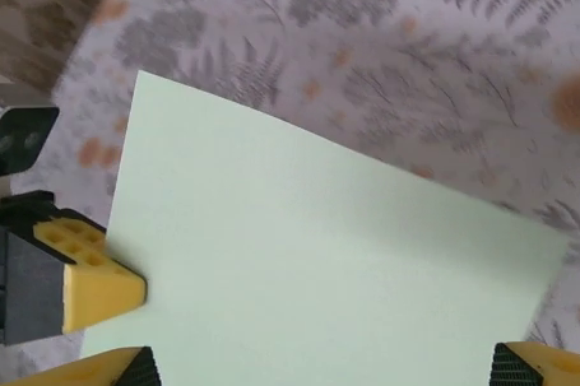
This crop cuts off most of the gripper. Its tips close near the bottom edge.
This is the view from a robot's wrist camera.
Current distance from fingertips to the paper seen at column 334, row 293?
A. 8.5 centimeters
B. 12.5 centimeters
B
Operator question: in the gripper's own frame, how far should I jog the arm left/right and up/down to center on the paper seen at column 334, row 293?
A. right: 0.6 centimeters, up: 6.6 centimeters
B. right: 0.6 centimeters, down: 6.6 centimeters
B
